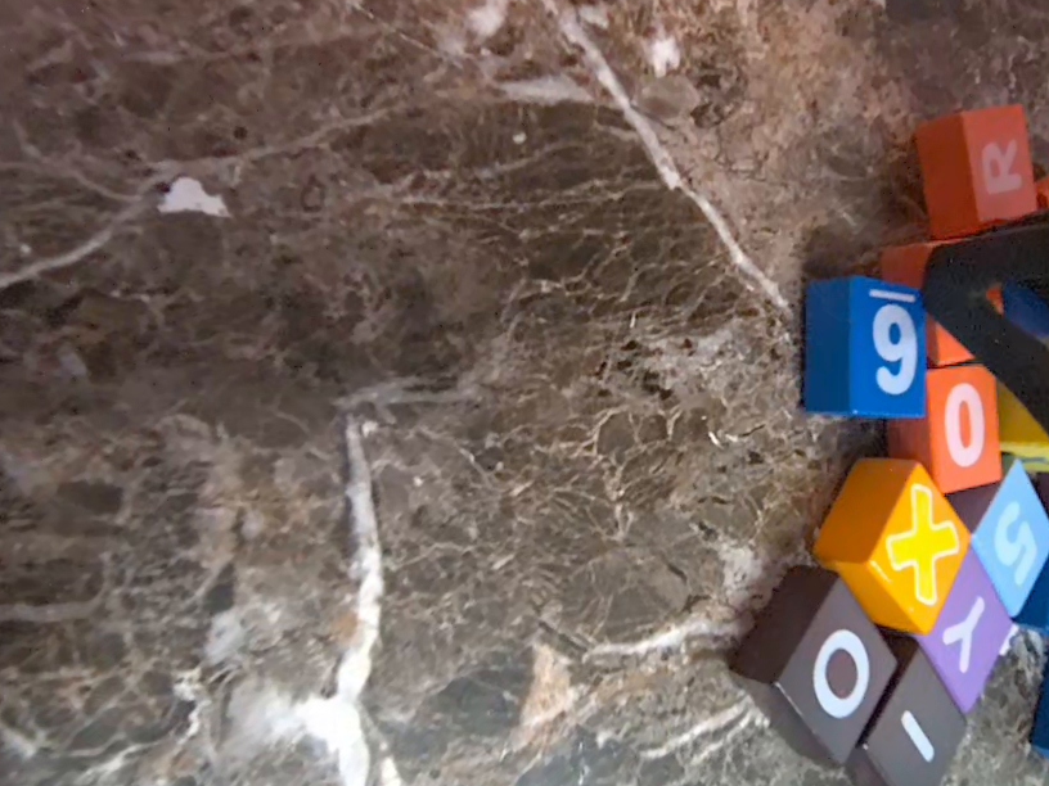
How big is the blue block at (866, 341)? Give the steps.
Physical span ≈ 3.0 cm
Opposite edges: (865, 416), (867, 277)
Span in pixels = sqrt((867 - 865)^2 + (416 - 277)^2) = 139 px
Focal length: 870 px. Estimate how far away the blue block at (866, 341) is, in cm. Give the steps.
Distance = focal length * physical span / span in pixels = 870 * 3.0 / 139 = 18.8 cm
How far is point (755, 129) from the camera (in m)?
0.203
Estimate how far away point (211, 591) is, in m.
0.134
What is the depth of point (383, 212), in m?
0.152
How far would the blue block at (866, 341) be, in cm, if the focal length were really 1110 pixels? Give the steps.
Distance = focal length * physical span / span in pixels = 1110 * 3.0 / 139 = 24.0 cm
